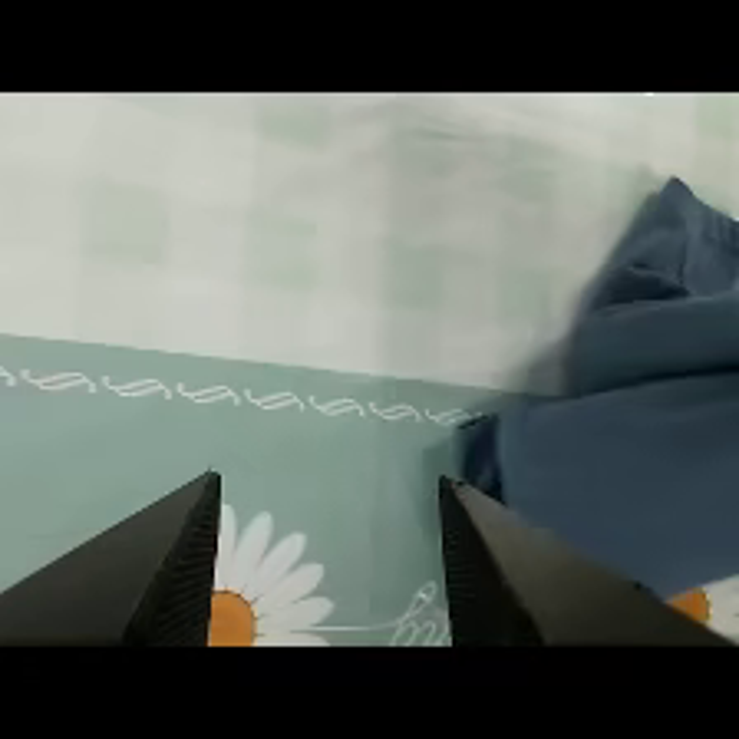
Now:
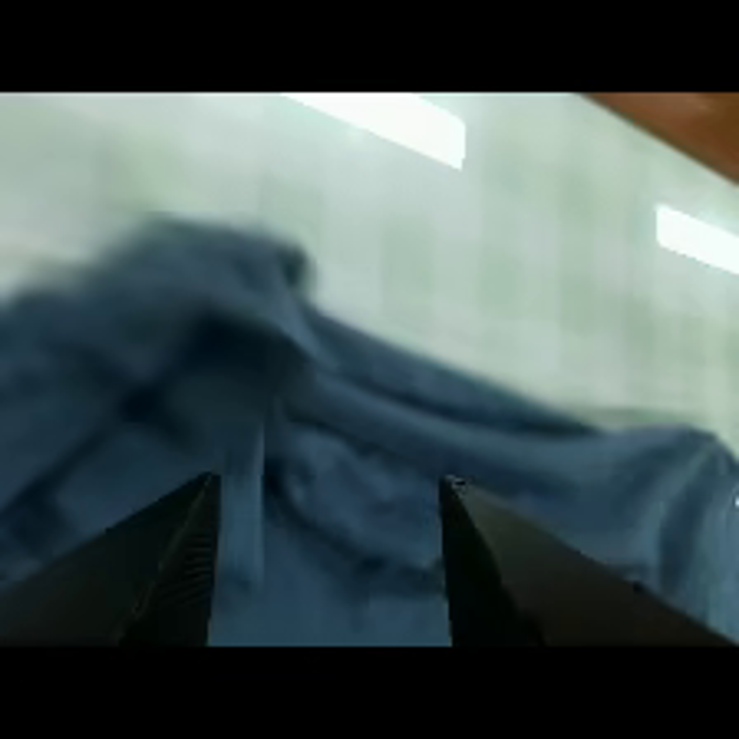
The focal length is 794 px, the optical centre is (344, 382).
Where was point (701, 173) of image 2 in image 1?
out of view
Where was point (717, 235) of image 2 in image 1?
out of view
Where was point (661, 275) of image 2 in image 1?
out of view
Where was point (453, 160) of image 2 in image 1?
out of view
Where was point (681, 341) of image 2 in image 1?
out of view
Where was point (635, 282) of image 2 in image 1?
out of view
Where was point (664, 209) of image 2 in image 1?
out of view
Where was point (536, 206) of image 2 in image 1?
out of view
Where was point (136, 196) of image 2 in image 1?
out of view
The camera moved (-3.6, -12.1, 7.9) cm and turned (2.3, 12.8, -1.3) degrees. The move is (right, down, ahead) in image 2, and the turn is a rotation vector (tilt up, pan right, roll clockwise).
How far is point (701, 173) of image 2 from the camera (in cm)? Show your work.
In image 1: out of view, so can't triangulate
Depth by eye ≈ 63.2 cm
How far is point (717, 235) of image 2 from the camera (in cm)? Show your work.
In image 1: out of view, so can't triangulate
Depth by eye ≈ 63.8 cm
